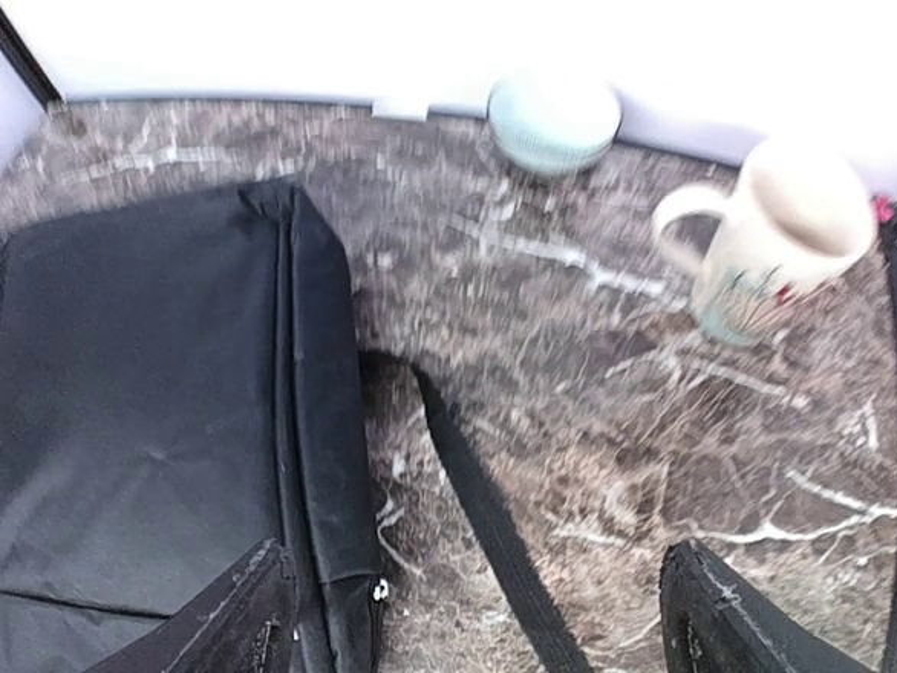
Q1. Does the bowl at <554, 118> lie closer than 0.3 m to the tips of the claw? Reply YES or NO.
A1. NO

Q2. How much should the claw move across and up or down to aim at the white mug at <773, 239>? A rough figure will do.
A2. Slide 0.16 m to the right and 0.01 m up.

Q3. What's the depth to the white mug at <773, 239>? A rough figure will do.
A3. About 0.26 m.

